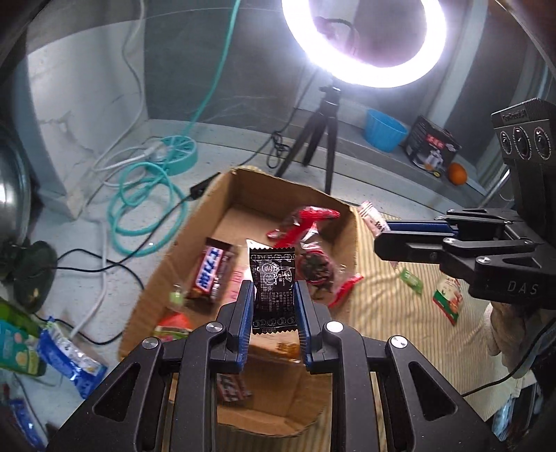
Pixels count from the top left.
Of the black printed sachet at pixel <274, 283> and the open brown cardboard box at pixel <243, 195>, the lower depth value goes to the black printed sachet.
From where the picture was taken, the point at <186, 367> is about 56 millimeters away.
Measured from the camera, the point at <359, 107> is 452 millimeters away.
